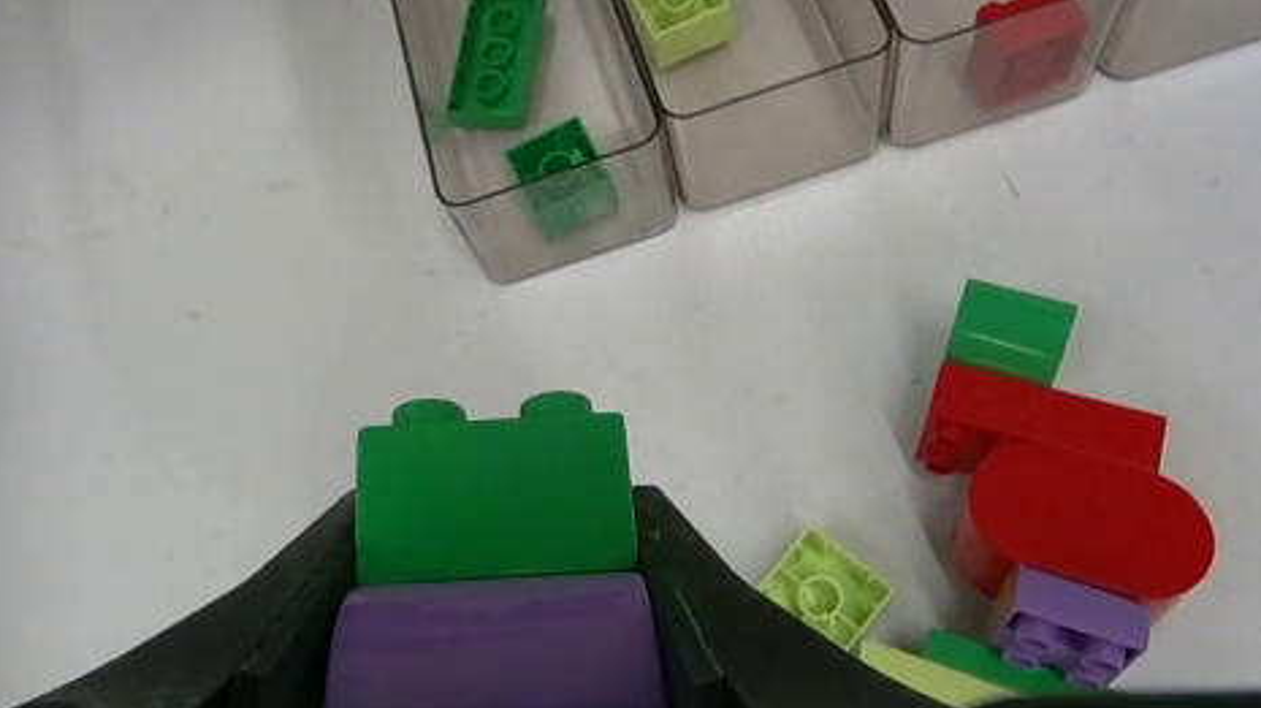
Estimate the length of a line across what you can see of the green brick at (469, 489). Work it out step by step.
Real span ~ 3.2 cm
Endpoints: (355, 496), (631, 480)
Span in the image = sqrt((631 - 355)**2 + (496 - 480)**2) = 276 px
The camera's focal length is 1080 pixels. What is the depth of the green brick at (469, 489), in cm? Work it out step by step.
Distance from the camera = focal length * real span / span in the image = 1080 * 3.2 / 276 = 12.5 cm
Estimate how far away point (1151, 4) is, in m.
0.344
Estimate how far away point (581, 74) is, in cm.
43.5
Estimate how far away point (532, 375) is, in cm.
38.9
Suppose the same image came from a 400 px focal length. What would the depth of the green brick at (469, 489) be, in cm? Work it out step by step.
Distance from the camera = focal length * real span / span in the image = 400 * 3.2 / 276 = 4.6 cm
